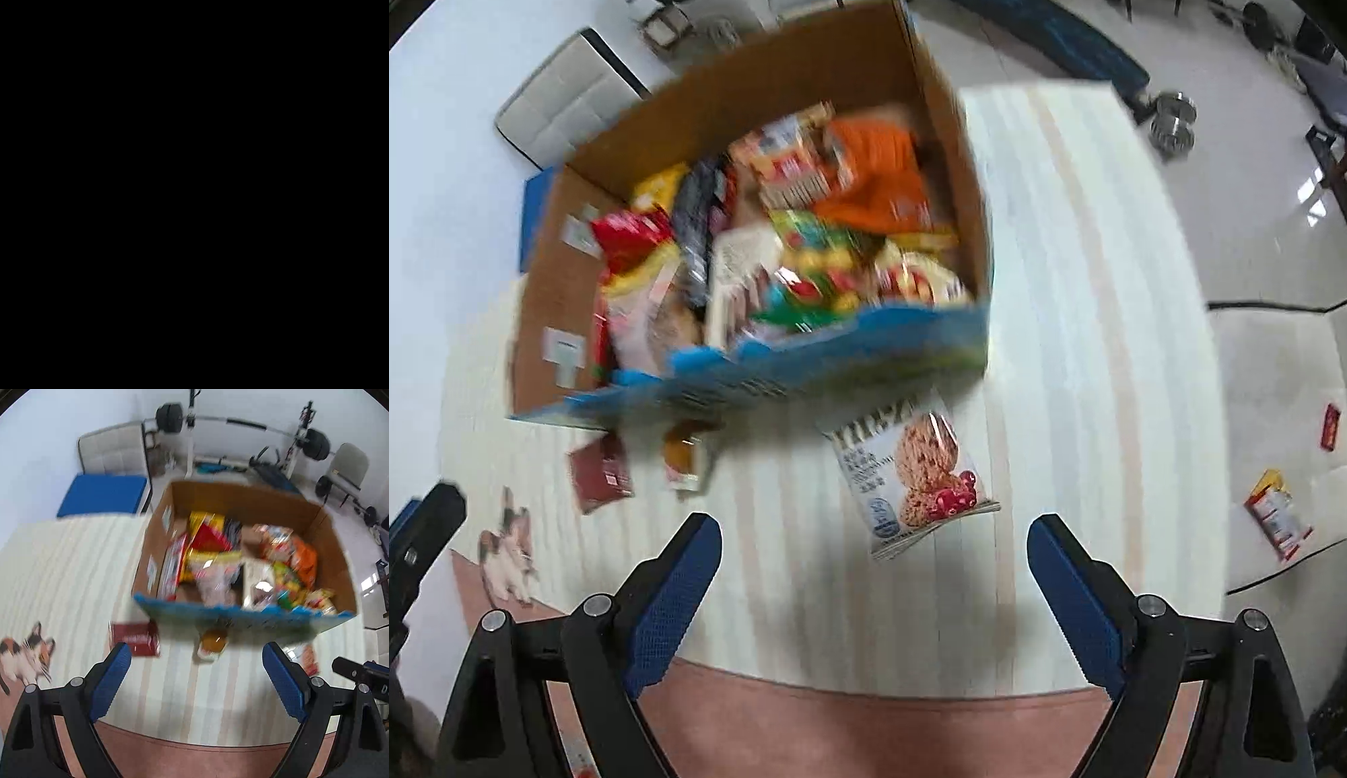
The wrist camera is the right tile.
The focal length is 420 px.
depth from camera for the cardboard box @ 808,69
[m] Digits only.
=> 0.250
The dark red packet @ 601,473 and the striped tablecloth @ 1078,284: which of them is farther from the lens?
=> dark red packet
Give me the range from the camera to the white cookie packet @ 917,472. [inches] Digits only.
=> 9.1
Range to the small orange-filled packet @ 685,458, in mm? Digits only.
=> 275
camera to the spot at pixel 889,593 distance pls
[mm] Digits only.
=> 246
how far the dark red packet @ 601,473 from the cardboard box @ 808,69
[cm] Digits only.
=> 38.9
